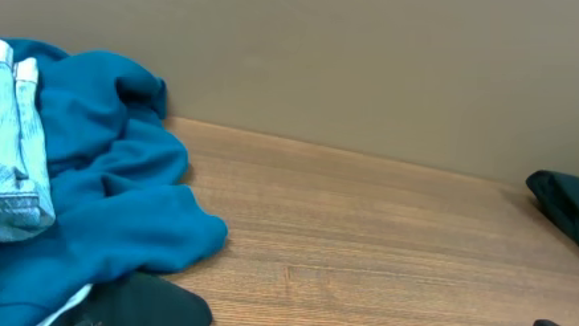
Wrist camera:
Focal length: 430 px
(1) what depth is the point at (412,37) at
Measure in meters.
Solution: 0.568 m.
(2) Where along the depth axis is the point at (489,186), counting from the camera? Measure in meters.
Solution: 0.676 m.
(3) From where this photo was taken, how far away is the blue garment at (109,202)? Measure in meters.
Solution: 0.349 m.
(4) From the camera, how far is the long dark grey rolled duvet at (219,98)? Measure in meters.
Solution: I don't see a long dark grey rolled duvet.
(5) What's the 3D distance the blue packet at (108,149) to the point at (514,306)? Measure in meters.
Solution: I don't see the blue packet anywhere in the frame.
